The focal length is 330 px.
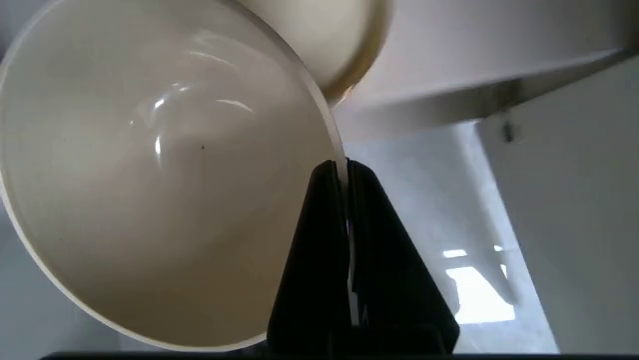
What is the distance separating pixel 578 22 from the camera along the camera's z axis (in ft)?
0.73

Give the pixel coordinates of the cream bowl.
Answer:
(160, 171)

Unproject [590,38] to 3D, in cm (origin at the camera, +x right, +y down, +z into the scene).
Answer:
(18.8, -9.7, 22.3)

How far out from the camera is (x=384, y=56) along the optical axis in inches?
9.79

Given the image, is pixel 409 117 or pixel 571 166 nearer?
pixel 571 166

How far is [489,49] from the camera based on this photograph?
0.23 metres

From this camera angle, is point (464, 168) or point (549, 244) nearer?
point (549, 244)

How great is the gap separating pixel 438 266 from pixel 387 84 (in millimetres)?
479

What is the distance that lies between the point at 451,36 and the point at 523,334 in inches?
23.18

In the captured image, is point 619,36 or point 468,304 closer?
point 619,36

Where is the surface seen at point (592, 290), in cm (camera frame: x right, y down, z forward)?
(29.9, 12.1, 35.2)

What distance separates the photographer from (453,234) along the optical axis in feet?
2.02

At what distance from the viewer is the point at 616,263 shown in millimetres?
300

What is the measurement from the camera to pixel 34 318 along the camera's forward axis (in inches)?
23.19

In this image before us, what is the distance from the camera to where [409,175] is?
0.63 metres

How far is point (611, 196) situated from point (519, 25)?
171 millimetres

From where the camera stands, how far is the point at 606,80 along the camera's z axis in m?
0.24

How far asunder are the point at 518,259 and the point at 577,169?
34.1 cm
